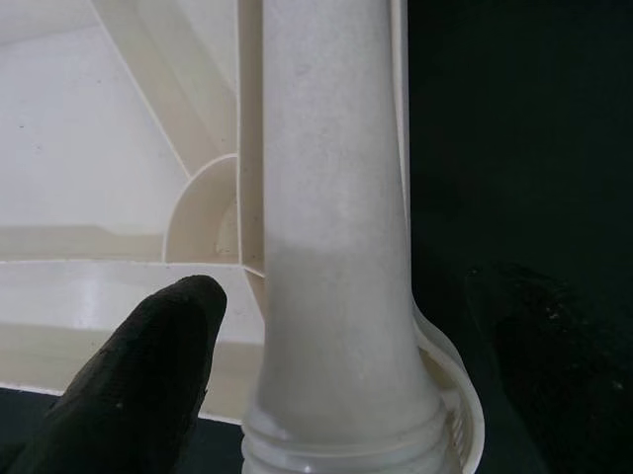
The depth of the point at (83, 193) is 0.215 m.
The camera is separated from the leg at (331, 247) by 0.089 m.
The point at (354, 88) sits 0.095 m from the camera.
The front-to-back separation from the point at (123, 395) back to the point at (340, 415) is 0.022 m.
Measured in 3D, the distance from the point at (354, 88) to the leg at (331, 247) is 0.038 m.
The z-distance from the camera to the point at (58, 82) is 0.212 m.
